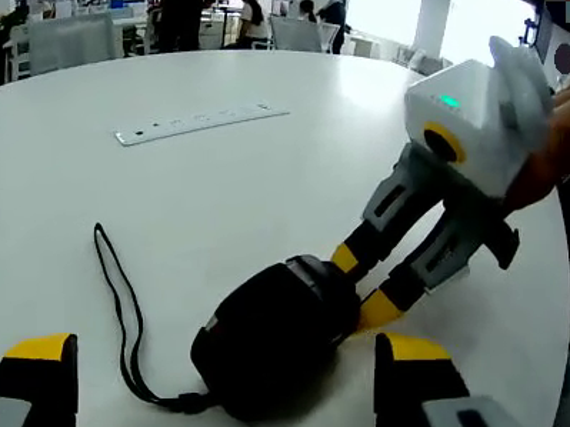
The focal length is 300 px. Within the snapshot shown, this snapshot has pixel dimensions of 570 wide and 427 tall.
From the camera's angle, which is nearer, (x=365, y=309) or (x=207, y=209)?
(x=365, y=309)

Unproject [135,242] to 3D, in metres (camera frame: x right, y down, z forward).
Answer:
(-0.123, 0.025, 0.226)

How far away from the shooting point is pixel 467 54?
403.4 cm

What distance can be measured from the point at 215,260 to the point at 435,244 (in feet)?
0.529

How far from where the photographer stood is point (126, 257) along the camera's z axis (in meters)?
0.211

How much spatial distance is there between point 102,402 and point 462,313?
0.946 ft

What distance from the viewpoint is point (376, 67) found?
1.371m

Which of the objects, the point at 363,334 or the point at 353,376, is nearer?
the point at 353,376

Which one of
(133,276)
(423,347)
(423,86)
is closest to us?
(423,347)

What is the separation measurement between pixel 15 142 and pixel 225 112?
0.350 meters

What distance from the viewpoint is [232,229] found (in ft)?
0.863

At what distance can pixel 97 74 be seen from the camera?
0.597m

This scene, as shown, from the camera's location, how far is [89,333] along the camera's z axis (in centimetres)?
15.5

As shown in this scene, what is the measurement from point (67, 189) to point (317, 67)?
952 millimetres

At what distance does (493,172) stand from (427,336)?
6.01 inches

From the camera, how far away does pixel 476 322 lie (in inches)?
8.95

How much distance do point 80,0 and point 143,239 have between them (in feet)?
20.461

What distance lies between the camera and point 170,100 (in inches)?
19.19

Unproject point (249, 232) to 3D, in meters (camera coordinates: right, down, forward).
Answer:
(-0.031, 0.016, 0.265)

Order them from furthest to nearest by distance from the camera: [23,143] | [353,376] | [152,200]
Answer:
[23,143]
[152,200]
[353,376]

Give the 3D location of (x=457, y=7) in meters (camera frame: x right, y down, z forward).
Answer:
(3.278, -3.537, 3.793)

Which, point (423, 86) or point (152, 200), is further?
point (152, 200)

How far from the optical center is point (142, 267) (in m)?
0.209
